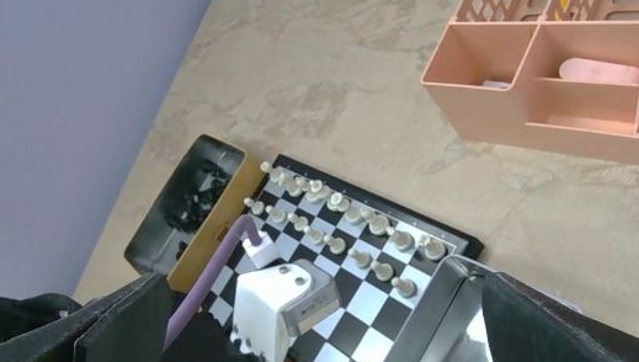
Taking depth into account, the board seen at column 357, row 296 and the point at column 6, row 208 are 0.549 meters apart.
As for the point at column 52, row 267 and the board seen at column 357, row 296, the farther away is the point at column 52, row 267.
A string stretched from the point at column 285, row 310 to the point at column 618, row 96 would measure 0.292 meters.
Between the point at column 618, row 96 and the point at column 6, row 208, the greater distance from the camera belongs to the point at column 6, row 208.
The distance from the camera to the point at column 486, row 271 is 0.400 meters.
